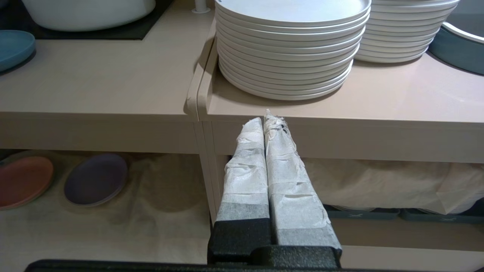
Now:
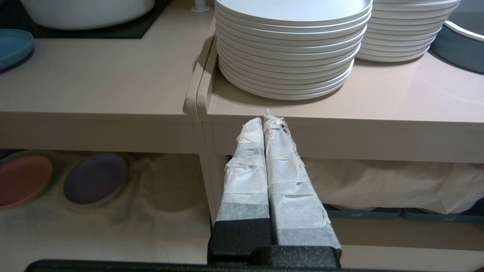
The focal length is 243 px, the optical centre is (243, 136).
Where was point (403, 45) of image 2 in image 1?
[401, 46]
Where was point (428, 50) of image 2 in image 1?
[426, 51]
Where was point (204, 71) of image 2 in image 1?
[204, 71]
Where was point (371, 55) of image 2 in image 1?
[370, 56]
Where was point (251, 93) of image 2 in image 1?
[251, 93]
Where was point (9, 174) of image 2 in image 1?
[10, 174]
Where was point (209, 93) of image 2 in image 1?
[210, 94]
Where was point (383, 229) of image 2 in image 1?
[383, 230]
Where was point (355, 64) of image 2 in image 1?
[354, 65]
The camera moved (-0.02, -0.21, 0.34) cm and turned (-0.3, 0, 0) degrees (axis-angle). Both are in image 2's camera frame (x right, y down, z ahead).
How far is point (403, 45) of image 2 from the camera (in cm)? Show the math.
In image 1: (401, 46)
Lens distortion: small
With the camera's turn undone = (401, 46) rotated by (0.3, 0, 0) degrees = (401, 45)
Parallax in x = 401 - 403 = -2 px, too small to triangulate
Depth ≈ 43.3 cm
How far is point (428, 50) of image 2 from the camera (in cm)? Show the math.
In image 1: (426, 51)
Lens distortion: small
With the camera's turn undone = (426, 51) rotated by (0.3, 0, 0) degrees = (426, 50)
Parallax in x = 426 - 428 = -2 px, too small to triangulate
Depth ≈ 48.5 cm
